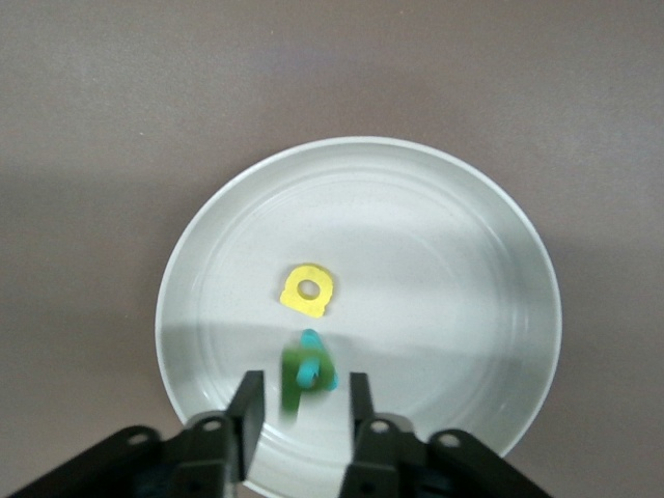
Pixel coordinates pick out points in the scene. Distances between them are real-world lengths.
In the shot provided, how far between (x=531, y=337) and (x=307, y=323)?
4.61 inches

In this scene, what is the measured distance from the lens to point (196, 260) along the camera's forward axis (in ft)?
0.638

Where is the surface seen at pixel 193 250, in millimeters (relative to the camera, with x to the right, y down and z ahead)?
(-67, 0, 191)

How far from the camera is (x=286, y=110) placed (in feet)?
0.652

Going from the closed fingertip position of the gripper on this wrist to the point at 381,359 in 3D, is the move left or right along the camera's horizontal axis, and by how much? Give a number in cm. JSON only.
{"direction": "right", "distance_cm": 3.7}

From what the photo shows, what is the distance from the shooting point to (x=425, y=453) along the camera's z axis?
0.359ft

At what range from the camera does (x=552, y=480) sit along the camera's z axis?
242 millimetres

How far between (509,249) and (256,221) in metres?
0.126

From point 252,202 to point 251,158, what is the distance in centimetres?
2.6

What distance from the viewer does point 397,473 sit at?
0.303ft

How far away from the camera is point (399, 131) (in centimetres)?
20.1

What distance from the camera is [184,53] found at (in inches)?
7.58

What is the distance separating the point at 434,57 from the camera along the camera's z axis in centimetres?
19.4

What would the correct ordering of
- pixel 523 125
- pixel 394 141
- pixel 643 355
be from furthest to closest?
pixel 643 355 > pixel 523 125 > pixel 394 141

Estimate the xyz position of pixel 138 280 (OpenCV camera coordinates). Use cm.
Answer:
(-10.6, 1.6, 21.5)

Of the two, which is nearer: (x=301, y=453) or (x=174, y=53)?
(x=174, y=53)

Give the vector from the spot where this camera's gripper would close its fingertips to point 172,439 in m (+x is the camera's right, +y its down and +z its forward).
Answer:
(-0.037, -0.004, -0.047)

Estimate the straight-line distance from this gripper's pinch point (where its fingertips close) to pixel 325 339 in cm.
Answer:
5.6

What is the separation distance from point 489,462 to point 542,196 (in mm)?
152

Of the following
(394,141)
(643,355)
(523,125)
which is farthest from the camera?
(643,355)

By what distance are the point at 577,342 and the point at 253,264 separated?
18.5 cm

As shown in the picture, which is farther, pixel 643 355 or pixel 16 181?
pixel 643 355

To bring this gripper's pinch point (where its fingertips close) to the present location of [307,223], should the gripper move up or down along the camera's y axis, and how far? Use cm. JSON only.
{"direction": "up", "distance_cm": 7.3}

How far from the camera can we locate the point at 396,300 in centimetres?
21.5

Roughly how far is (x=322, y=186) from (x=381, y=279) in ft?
0.190

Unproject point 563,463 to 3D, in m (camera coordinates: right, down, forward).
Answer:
(0.138, 0.128, 0.240)

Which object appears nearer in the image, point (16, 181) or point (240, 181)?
point (240, 181)
